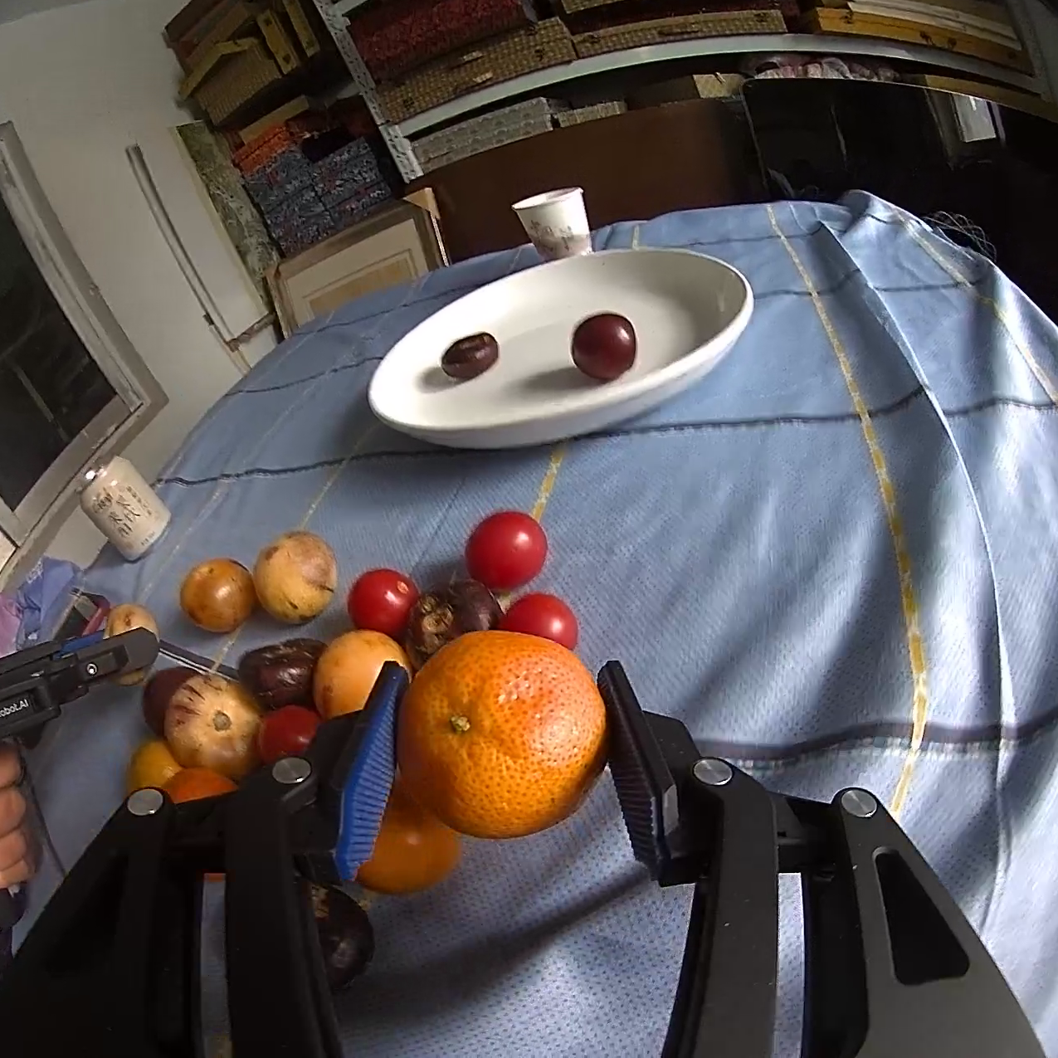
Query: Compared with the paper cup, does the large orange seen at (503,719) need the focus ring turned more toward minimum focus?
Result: Yes
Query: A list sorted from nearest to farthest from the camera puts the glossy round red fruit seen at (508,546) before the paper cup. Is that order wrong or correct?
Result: Correct
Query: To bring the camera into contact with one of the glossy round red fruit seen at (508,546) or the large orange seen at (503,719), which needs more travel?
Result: The glossy round red fruit
